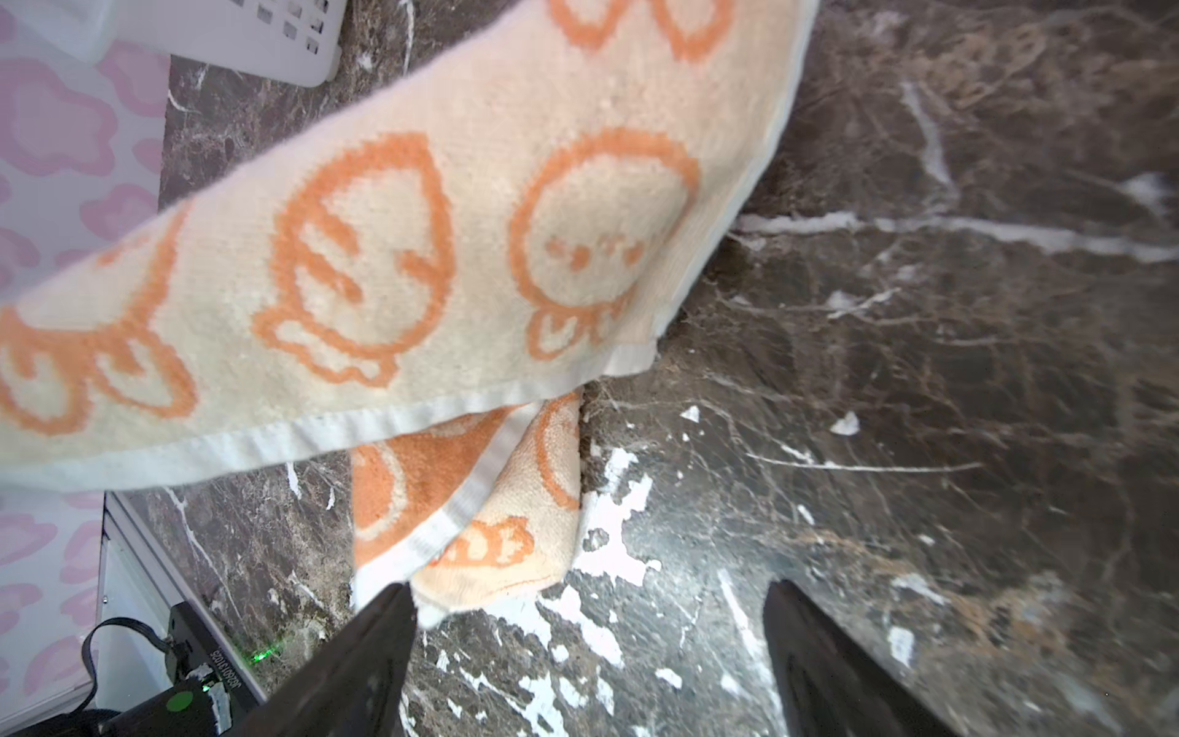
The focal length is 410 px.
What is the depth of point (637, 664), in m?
0.179
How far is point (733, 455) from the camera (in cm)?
15.8
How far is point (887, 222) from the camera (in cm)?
13.3
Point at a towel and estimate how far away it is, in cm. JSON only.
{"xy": [452, 257], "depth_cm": 8.8}
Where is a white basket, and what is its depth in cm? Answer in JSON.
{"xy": [272, 39], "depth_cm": 22.0}
